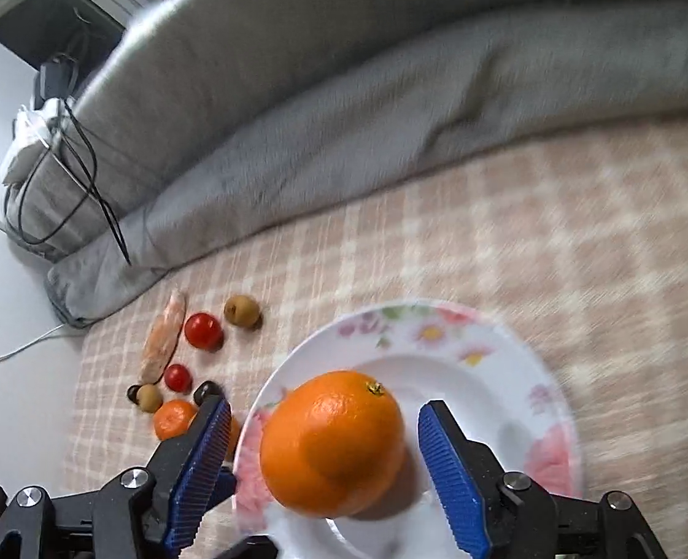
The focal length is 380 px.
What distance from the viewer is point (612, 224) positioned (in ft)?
0.578

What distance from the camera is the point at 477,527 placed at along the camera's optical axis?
0.208 feet

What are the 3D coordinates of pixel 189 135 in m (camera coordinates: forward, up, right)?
(0.303, 0.131, -0.135)

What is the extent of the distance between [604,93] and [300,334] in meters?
0.267

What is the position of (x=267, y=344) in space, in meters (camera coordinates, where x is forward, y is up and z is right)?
(0.271, -0.047, -0.056)

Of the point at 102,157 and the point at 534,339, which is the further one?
the point at 102,157

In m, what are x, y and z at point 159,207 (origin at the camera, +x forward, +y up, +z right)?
(0.337, 0.074, -0.180)

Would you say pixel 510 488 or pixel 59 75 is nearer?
pixel 510 488

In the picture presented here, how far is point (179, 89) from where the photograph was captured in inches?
10.18

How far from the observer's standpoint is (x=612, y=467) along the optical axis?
4.89 inches

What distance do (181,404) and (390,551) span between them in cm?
18.7

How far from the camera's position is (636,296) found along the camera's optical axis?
0.153 meters

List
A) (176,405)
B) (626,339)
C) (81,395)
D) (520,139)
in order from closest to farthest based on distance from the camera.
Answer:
(626,339) → (520,139) → (176,405) → (81,395)

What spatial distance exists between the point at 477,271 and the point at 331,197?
0.433 ft

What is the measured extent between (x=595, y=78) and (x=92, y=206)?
19.77 inches

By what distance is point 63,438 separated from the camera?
407 millimetres

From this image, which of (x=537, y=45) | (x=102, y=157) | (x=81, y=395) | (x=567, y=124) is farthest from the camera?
(x=81, y=395)

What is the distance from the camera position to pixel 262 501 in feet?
0.597

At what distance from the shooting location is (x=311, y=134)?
269 mm

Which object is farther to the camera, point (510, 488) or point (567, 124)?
point (567, 124)

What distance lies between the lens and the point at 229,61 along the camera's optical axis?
0.242 metres

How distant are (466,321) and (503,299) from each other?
4.1cm

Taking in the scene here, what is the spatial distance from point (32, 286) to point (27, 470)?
0.916 ft
